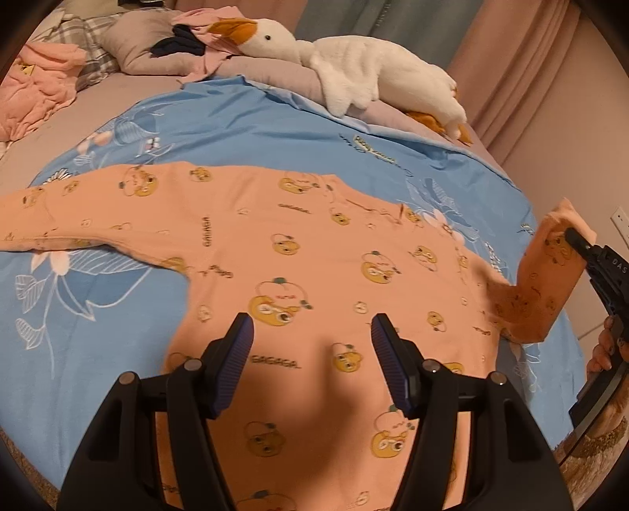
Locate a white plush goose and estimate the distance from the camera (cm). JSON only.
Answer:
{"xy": [354, 67], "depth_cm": 46.0}

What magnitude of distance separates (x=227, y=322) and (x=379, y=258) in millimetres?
167

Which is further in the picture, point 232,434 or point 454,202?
point 454,202

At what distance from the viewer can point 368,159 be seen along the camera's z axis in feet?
1.34

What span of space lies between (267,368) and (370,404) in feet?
0.26

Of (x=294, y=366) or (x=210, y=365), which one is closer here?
(x=210, y=365)

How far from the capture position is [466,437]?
0.15 m

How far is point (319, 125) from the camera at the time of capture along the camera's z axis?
1.397ft

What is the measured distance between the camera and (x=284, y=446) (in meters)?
0.12

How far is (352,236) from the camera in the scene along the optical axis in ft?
0.85

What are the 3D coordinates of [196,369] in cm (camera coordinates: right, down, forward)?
(-3.8, 3.6, 6.5)

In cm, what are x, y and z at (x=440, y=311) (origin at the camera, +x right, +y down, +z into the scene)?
(13.9, 5.9, 23.7)

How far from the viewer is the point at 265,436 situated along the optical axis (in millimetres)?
116

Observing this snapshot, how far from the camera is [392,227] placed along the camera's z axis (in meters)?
0.30

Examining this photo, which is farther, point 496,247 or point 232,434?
point 496,247

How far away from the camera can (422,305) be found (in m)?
0.23

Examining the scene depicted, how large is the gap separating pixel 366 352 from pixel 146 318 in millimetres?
170

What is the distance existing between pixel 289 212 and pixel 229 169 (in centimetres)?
9.2

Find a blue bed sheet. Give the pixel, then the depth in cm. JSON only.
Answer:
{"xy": [236, 130], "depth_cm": 30.2}
